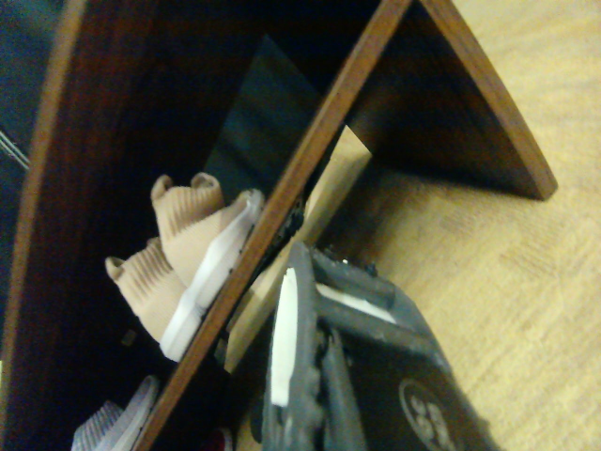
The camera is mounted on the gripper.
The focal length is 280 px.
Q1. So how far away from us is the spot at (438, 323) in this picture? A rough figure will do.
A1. Looks like 16 centimeters.

